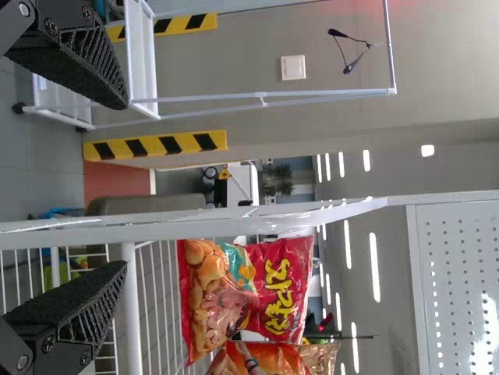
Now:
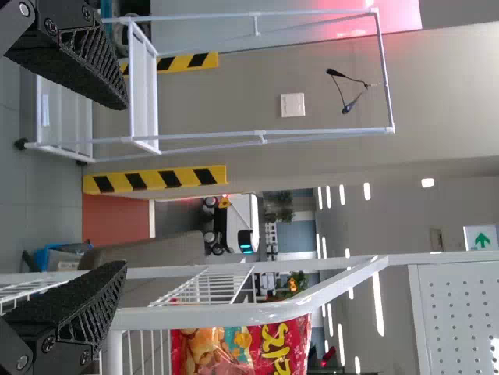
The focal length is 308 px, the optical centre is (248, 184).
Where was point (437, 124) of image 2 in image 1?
[439, 86]
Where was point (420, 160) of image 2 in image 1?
[421, 123]
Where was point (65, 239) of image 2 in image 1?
[68, 205]
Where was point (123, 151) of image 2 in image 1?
[123, 116]
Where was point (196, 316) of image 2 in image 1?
[204, 226]
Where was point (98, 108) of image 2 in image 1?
hidden
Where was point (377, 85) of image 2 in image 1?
[380, 45]
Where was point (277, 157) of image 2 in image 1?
[277, 121]
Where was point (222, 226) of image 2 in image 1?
[222, 197]
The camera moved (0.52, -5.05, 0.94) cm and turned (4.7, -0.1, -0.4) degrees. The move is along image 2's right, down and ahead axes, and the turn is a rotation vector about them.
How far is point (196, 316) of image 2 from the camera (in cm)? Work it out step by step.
Same point in image 1: (204, 226)
Lens distortion: small
With the camera's turn undone = (204, 226) rotated by (-4.7, 0.1, 0.4) degrees = (204, 252)
Disparity in y = 252 − 316 = -64 px
Pixels from centre = 252 − 184 = 68 px
Depth = (focal length × move down − pixels from centre × move ahead) ÷ disparity = (308 × (-5.05) − 68 × 0.94) ÷ (-64) = (-1555.4 − 63.92) ÷ (-64) = -1619.32 ÷ (-64) = 25.3 cm
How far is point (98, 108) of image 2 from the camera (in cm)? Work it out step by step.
Same point in image 1: hidden, so can't triangulate
Depth by eye ≈ 172.3 cm
